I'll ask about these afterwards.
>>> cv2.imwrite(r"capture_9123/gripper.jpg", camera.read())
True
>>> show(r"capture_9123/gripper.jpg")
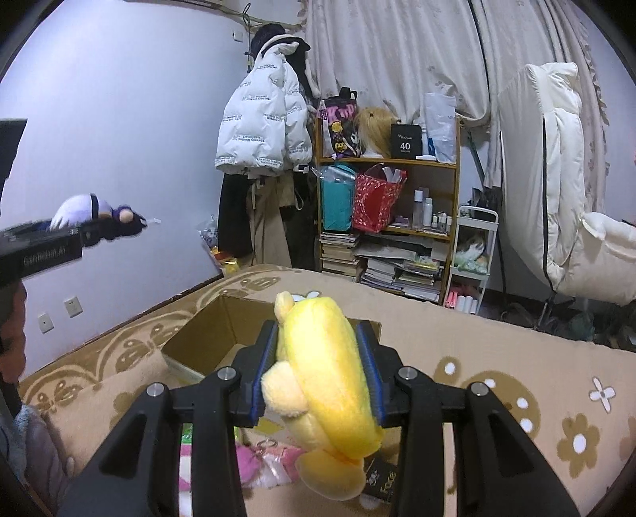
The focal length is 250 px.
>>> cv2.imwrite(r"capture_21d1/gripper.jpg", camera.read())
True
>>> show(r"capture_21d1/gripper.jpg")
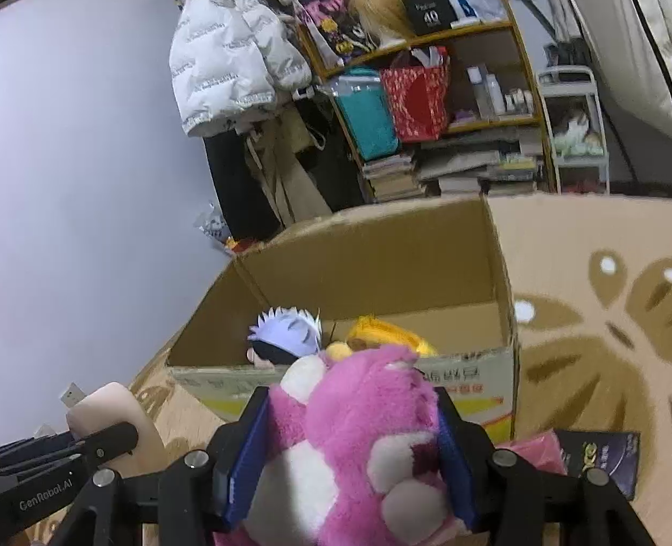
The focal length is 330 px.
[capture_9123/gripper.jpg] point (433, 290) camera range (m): 1.138
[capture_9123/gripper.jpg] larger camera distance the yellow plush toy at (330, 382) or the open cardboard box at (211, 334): open cardboard box
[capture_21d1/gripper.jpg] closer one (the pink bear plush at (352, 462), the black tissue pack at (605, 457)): pink bear plush
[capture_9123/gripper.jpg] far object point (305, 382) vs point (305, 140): point (305, 140)
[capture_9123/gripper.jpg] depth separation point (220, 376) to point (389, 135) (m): 0.939
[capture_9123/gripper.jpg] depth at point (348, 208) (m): 1.146
